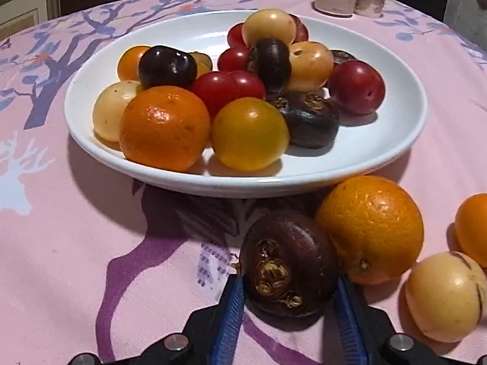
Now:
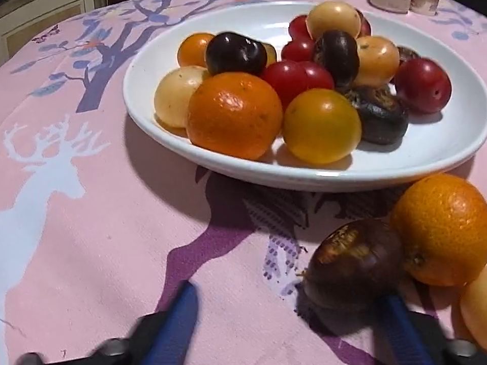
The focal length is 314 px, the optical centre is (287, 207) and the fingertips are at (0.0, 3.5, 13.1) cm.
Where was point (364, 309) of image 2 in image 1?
[297, 311]
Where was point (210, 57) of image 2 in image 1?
[142, 71]
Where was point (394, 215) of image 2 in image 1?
[319, 218]
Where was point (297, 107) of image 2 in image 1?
[223, 117]
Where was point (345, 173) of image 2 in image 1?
[273, 179]
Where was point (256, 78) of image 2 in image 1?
[185, 90]
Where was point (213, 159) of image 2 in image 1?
[144, 173]
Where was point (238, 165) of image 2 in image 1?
[167, 177]
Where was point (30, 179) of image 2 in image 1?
out of view
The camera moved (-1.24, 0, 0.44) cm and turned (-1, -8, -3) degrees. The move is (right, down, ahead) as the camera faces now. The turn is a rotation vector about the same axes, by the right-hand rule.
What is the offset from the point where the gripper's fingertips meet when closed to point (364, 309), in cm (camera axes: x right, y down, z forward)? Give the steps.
Same point in image 1: (297, 311)
Lens distortion: too large to triangulate
Depth ≈ 12.2 cm
Right of the camera ≈ 3.2 cm
Down from the camera ≈ 4.2 cm
Offset = (right, down, depth) − fingertips = (3.2, 4.2, 12.2) − (0.0, 3.5, 13.1) = (3.2, 0.7, -0.9) cm
Between the fingers? maybe
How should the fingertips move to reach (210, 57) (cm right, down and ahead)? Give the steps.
Same point in image 1: (142, 71)
Lens distortion: too large to triangulate
Depth ≈ 14.1 cm
Right of the camera ≈ -3.9 cm
Down from the camera ≈ -7.5 cm
Offset = (right, down, depth) − fingertips = (-3.9, -7.5, 14.1) − (0.0, 3.5, 13.1) = (-3.9, -11.0, 1.0) cm
Between the fingers? no
